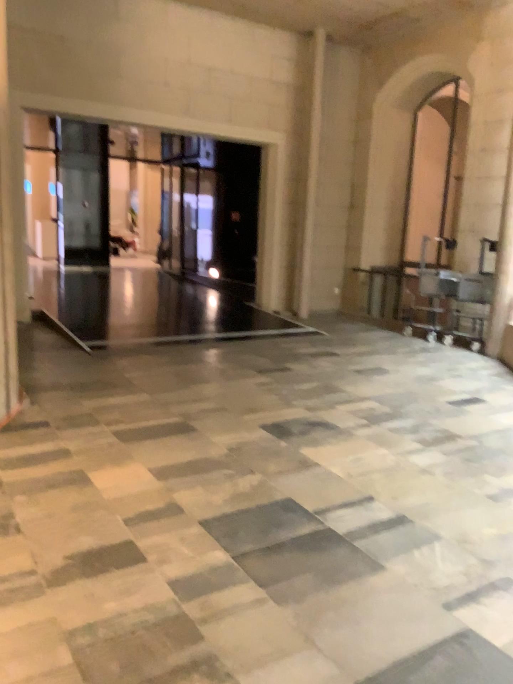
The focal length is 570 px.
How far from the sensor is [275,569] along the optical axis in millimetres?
2541

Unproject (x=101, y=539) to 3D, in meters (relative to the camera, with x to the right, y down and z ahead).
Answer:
(-0.75, 0.96, 2.72)

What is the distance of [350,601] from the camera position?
2.35 meters

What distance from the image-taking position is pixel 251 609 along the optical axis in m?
2.27

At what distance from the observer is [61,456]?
12.0 feet

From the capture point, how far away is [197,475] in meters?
3.46

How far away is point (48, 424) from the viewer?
165 inches

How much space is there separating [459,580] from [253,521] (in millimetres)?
1023

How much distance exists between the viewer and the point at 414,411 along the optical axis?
4.90 metres

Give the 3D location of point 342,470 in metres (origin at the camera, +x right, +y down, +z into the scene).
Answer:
(0.54, 0.84, 3.64)

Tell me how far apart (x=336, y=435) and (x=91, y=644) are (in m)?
2.54

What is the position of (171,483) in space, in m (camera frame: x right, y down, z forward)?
(-0.51, 0.85, 3.34)

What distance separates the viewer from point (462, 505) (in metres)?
3.24

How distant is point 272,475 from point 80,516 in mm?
1169

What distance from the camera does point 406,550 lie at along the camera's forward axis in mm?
2748

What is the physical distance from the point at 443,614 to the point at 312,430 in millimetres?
2118

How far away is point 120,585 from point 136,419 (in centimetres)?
206
